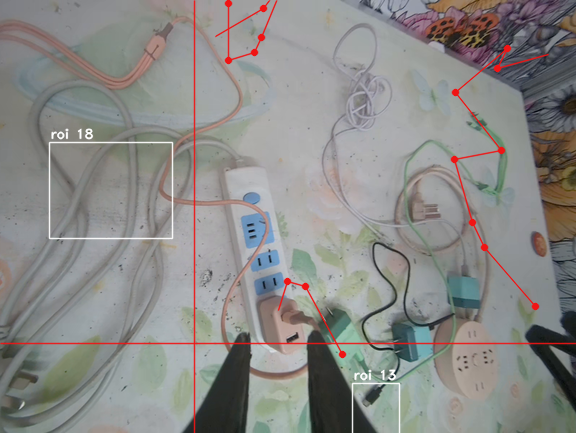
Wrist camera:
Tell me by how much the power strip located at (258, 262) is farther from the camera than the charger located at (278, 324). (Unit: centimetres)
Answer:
Roughly 4.9 centimeters.
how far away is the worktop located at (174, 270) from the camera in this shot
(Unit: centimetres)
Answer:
Roughly 26.0 centimeters.
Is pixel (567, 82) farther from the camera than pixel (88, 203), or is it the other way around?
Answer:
Pixel (567, 82).
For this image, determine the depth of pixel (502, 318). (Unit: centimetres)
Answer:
Roughly 46.0 centimeters.
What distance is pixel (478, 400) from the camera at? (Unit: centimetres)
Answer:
Roughly 36.5 centimeters.
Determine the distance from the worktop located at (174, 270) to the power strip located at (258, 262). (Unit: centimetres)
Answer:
Roughly 9.1 centimeters.
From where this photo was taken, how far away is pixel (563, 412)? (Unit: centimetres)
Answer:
Roughly 48.6 centimeters.
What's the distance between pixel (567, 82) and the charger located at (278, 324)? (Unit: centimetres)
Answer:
Roughly 90.1 centimeters.
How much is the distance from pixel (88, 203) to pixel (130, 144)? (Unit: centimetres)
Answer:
Roughly 7.0 centimeters.
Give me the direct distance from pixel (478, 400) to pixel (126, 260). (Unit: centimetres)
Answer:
Roughly 49.6 centimeters.
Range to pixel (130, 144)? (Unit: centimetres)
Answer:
Roughly 25.5 centimeters.
